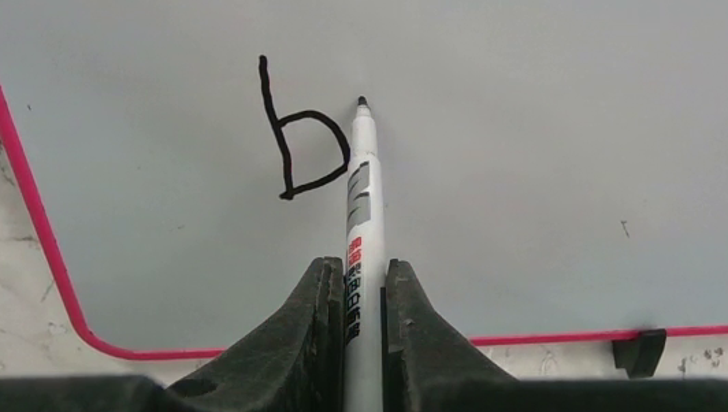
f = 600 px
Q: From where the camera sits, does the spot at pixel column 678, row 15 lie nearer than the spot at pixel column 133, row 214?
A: yes
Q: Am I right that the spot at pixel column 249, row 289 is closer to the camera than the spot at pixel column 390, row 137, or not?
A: no
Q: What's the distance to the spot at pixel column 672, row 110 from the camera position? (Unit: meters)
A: 0.215
